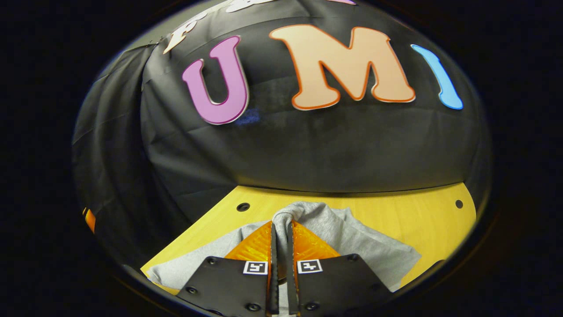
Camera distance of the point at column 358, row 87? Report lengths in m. 0.282 m
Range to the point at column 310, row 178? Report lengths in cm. 45.7 cm
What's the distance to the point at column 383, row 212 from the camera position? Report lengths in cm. 32.0 cm
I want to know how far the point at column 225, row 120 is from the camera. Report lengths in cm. 41.8 cm
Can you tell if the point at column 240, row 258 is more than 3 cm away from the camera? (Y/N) Y
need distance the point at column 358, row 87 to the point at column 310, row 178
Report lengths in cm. 34.9 cm
